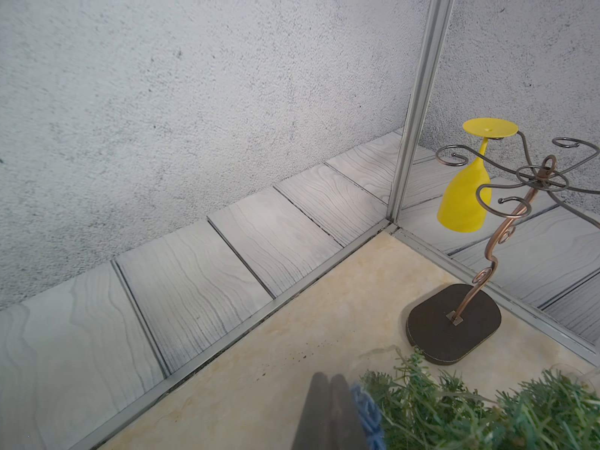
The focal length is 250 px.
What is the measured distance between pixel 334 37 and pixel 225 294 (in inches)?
18.91

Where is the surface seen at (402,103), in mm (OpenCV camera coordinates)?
(262, -284, 628)

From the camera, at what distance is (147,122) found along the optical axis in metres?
0.397

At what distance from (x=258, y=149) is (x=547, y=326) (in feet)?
2.242

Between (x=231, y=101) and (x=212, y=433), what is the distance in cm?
49.3

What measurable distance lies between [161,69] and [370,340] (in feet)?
1.750

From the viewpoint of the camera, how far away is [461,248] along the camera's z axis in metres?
0.605

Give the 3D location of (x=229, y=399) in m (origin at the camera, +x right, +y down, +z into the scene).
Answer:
(-0.115, 0.271, 0.414)

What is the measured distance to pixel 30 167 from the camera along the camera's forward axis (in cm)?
35.6

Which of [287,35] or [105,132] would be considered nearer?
[105,132]

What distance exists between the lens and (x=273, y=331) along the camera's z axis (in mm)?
495

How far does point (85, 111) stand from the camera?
35.5 cm

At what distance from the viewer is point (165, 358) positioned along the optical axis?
41.6cm

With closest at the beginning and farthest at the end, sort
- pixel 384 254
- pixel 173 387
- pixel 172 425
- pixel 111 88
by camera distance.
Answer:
1. pixel 111 88
2. pixel 172 425
3. pixel 173 387
4. pixel 384 254

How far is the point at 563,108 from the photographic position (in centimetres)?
42.1

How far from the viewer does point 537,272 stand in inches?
19.97

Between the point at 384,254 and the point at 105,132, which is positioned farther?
the point at 384,254
